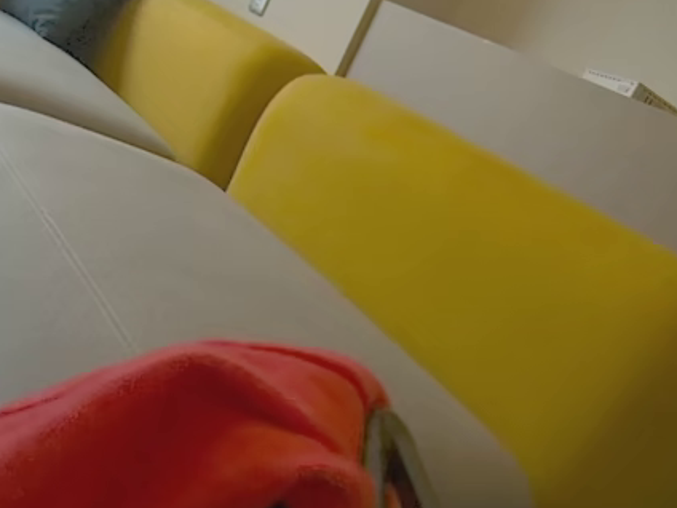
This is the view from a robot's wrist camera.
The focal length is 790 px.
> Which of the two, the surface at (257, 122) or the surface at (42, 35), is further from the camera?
The surface at (42, 35).
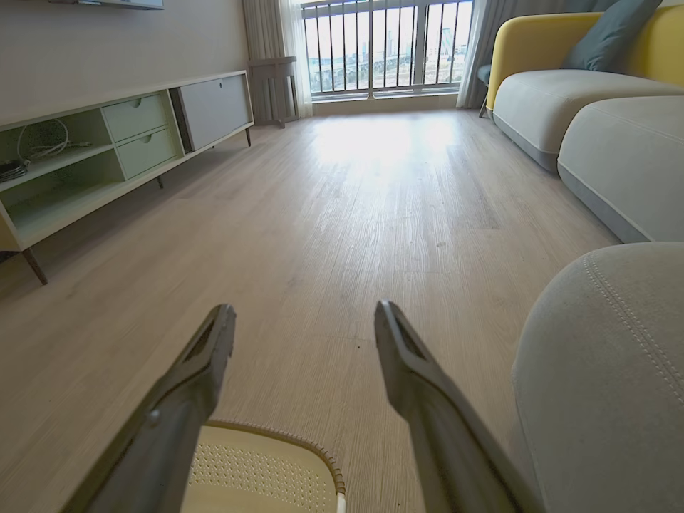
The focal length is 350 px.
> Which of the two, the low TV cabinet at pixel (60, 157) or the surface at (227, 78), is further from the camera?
The surface at (227, 78).
